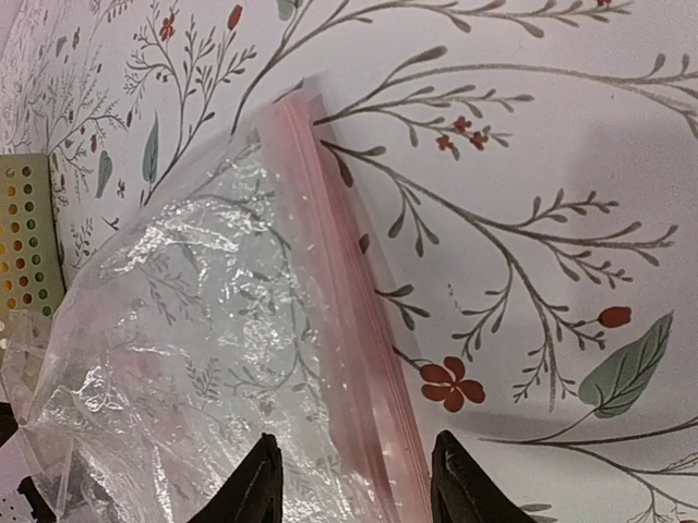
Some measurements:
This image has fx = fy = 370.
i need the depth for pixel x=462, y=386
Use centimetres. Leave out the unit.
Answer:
9.8
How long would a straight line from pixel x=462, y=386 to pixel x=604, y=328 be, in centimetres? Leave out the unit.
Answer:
4.2
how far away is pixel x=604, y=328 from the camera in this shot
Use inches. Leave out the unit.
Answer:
3.0
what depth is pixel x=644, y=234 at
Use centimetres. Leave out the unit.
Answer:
6.7
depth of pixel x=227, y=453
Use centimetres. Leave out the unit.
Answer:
16.8
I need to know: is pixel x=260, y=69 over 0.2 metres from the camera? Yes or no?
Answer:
no
